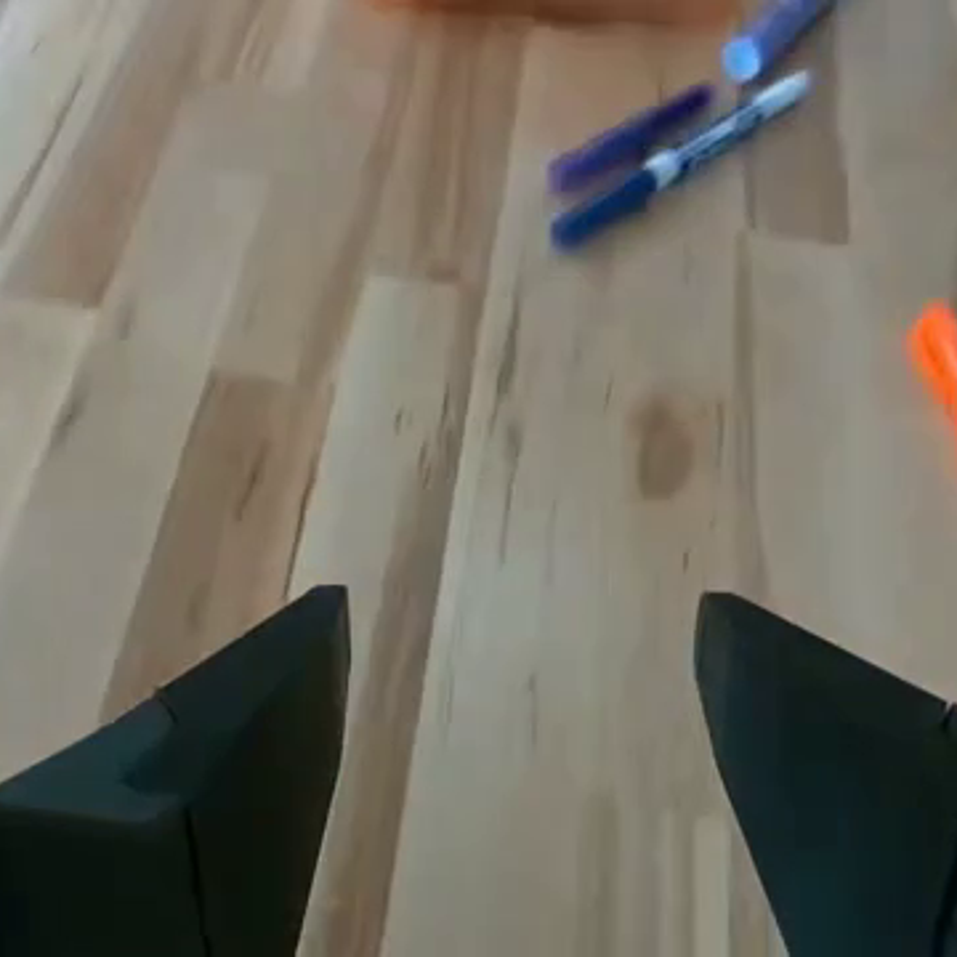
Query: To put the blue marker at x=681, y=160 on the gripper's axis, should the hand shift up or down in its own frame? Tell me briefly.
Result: Move the gripper up.
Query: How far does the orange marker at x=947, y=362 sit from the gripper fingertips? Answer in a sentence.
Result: From the end effector fingertips to the orange marker at x=947, y=362 it is 24.4 centimetres.
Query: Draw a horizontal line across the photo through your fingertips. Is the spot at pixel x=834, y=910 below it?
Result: Yes.
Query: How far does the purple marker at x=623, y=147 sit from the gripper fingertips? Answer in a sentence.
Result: From the end effector fingertips to the purple marker at x=623, y=147 it is 27.7 centimetres.
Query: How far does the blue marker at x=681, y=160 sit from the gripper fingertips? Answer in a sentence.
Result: From the end effector fingertips to the blue marker at x=681, y=160 it is 26.9 centimetres.
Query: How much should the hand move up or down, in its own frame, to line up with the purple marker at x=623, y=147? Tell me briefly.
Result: Move 6.6 centimetres up.
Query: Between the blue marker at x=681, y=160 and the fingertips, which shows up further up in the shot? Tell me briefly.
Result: The blue marker at x=681, y=160 is further up in the shot.
